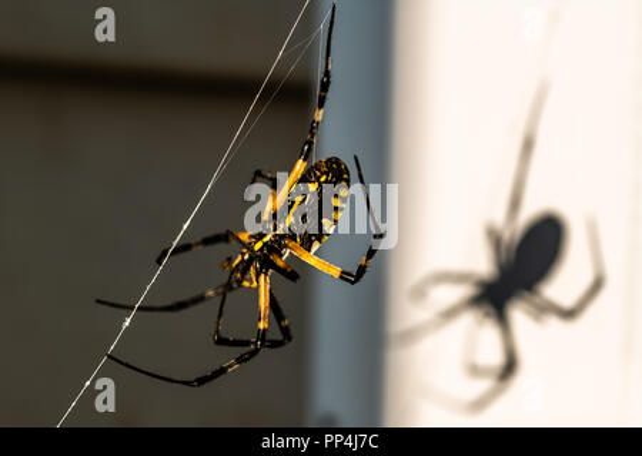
Find the distance between the black and yellow spider @ (271,248) and the camera. A rough figure will do. In this image, the depth of the black and yellow spider @ (271,248) is roughly 121 millimetres.
i need the depth for the spot at (608,307)
A rough figure will do. The distance between the lens and the spot at (608,307) is 140 millimetres.
is the spot at (250,257) more distant from the lens than the spot at (10,280)
Reply YES or NO. NO.
the depth at the spot at (417,291)? A rough figure will do. The spot at (417,291) lies at roughly 168 millimetres from the camera.
What is the Euclidean distance between the spot at (417,291) and the spot at (250,257)? A rough figure will do. The vector from the spot at (417,291) to the spot at (250,257) has a length of 60 millimetres.
